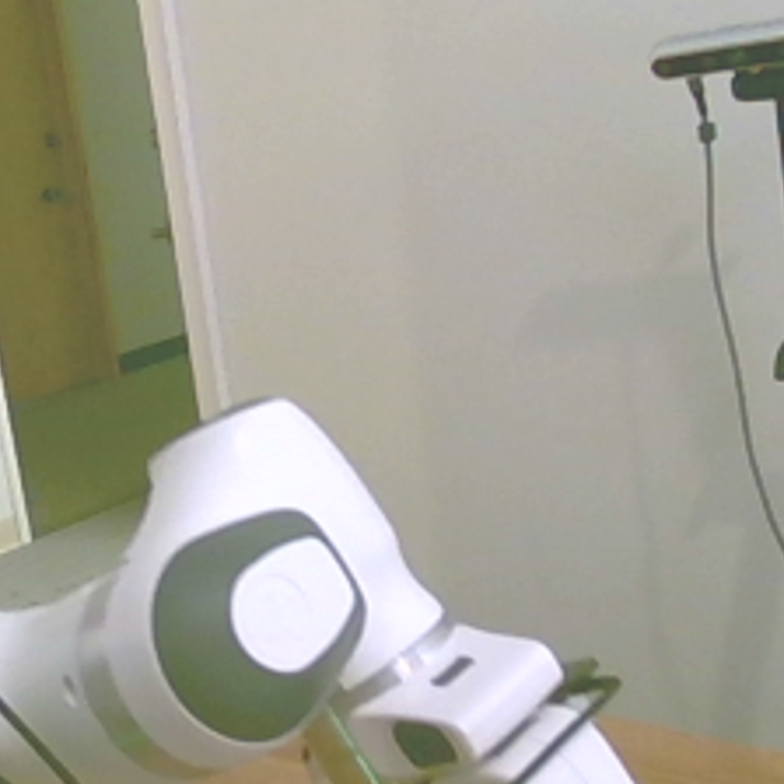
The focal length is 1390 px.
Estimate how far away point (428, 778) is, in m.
0.601
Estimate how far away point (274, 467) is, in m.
0.598
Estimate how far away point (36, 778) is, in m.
0.585
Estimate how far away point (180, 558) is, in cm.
53.9
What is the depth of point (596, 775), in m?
0.567
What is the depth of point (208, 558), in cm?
53.7
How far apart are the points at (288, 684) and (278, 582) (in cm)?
4.1
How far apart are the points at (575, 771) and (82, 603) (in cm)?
21.3
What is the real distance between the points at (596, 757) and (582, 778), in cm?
1.2
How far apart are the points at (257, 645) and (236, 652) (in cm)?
1.0
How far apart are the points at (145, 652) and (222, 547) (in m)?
0.051
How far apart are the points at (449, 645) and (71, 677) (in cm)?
17.0
